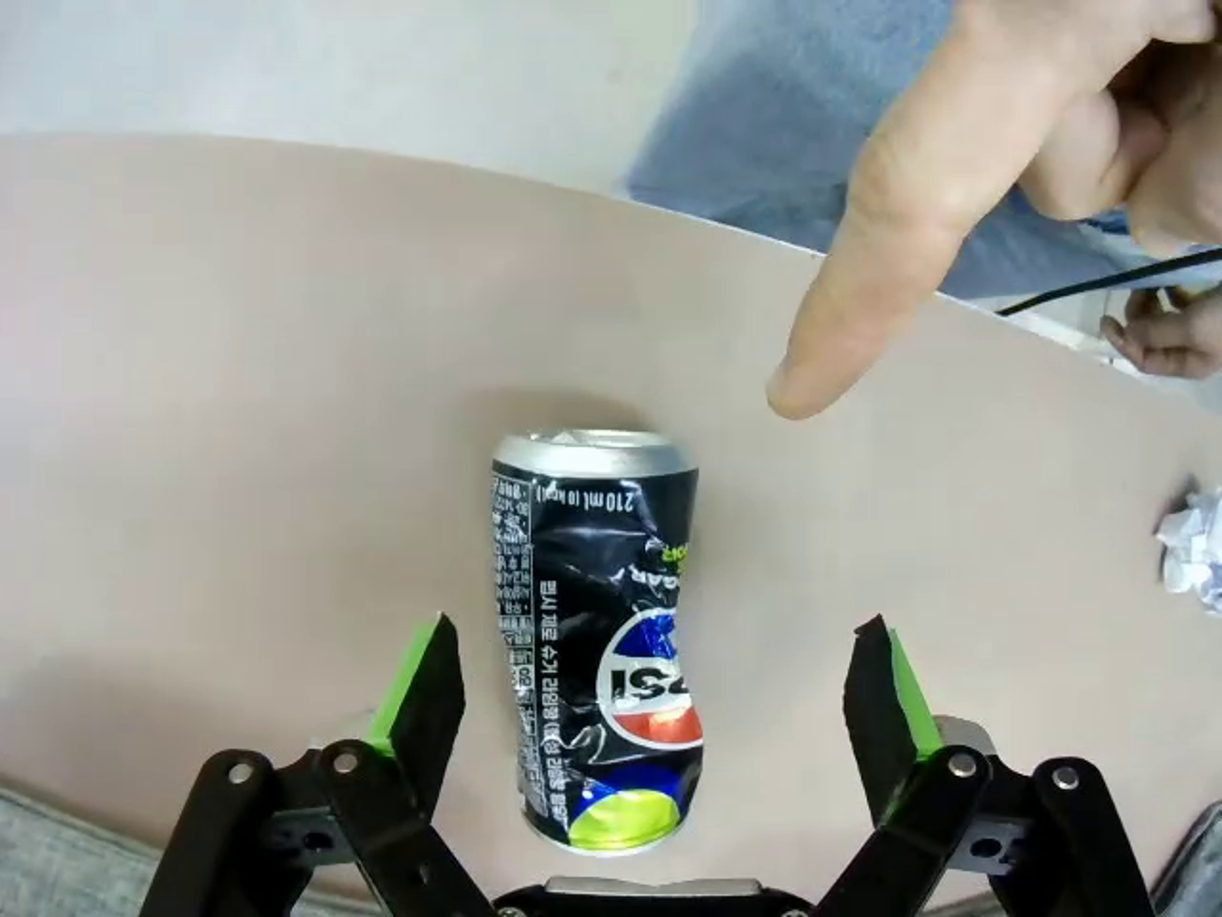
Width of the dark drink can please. 0.042m
